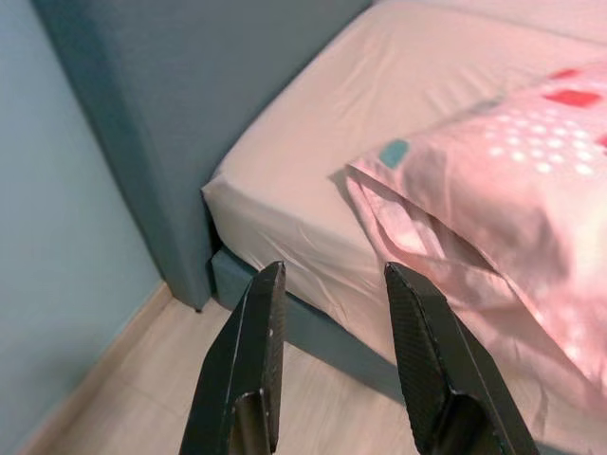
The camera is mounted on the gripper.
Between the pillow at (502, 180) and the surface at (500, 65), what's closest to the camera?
pillow at (502, 180)
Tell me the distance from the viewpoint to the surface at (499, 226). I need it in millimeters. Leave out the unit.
415
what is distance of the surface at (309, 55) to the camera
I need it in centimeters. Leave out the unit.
78.1
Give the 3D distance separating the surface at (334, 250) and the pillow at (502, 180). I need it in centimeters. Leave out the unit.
21.7
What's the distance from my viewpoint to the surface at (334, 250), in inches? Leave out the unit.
20.5
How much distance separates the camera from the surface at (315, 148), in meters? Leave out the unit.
0.609
